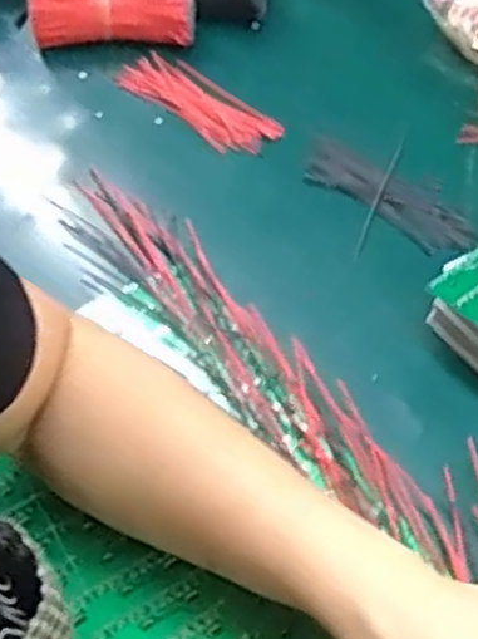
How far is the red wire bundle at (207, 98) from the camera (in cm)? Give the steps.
Edge pixels: (125, 64), (259, 151)
Real size: about 11.5 cm
Size in pixels = sqrt((259 - 125)^2 + (151 - 64)^2) = 160 px
Focal length: about 900 px
Depth = focal length * real size / size in pixels = 900 * 11.5 / 160 = 64.7 cm
